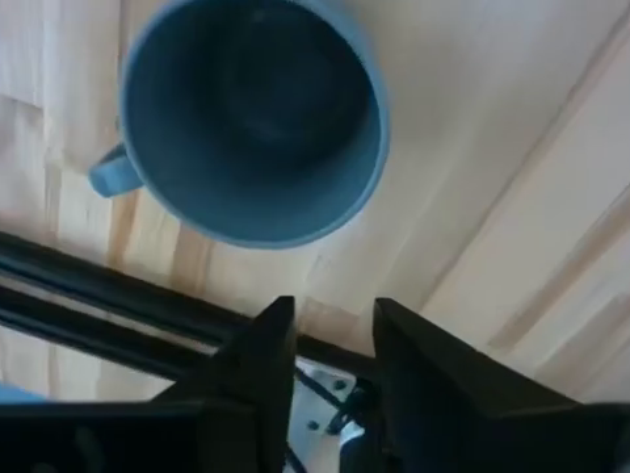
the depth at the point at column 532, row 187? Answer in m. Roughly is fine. 0.23 metres
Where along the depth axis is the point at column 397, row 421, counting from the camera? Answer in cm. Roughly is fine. 9 centimetres
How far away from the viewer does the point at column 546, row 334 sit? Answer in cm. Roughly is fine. 29 centimetres
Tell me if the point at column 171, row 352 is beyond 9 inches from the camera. yes
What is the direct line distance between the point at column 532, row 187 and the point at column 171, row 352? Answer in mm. 267 millimetres
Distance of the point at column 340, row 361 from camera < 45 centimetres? yes
